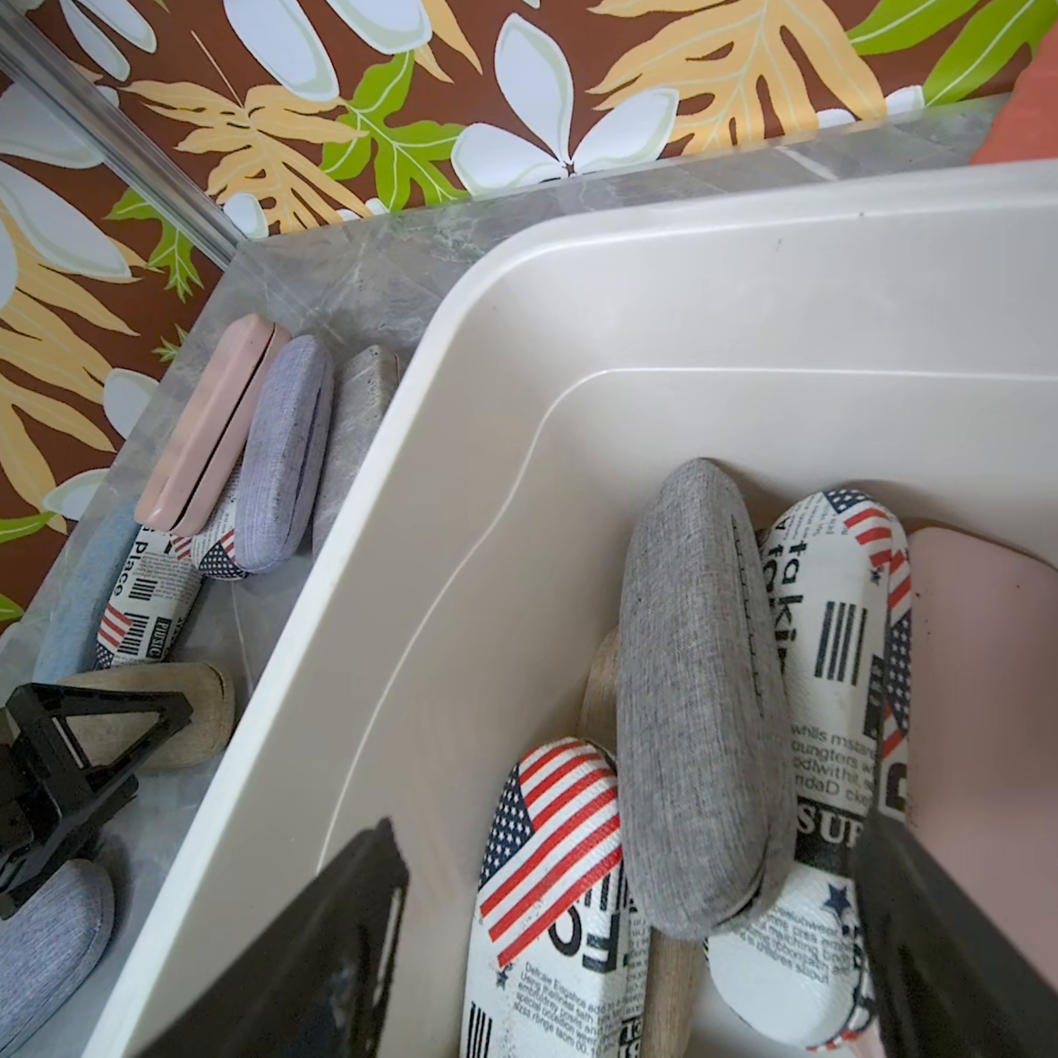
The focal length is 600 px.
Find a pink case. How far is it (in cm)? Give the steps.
Location: (202, 437)
Endpoints: (161, 530), (268, 320)
Size in the image = √((268 − 161)² + (530 − 320)²) = 236 px
Real size ≈ 15.9 cm
Depth = focal length × real size ÷ size in the image = 600 × 15.9 ÷ 236 = 40.4 cm
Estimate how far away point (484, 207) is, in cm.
53.3
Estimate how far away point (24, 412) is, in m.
0.589
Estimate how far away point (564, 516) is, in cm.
24.2
